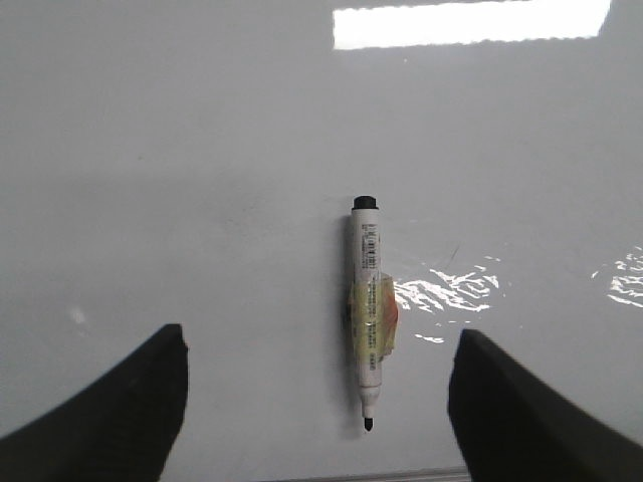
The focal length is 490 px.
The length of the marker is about 0.13 m.
